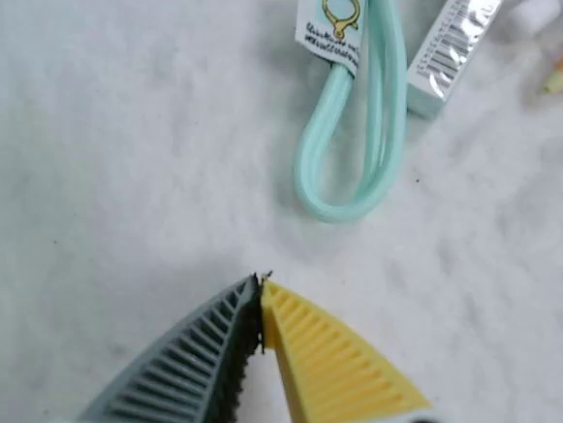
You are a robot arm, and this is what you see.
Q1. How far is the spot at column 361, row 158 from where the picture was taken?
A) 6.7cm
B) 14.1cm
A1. B

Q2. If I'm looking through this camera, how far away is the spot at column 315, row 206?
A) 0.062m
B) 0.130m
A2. B

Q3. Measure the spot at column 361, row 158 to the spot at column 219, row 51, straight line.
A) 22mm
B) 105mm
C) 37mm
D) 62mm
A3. D

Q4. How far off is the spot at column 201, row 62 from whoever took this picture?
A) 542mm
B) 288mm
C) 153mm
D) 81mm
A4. C

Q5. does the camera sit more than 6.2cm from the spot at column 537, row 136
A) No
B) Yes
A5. B

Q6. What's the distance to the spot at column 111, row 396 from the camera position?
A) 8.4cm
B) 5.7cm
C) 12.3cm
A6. A

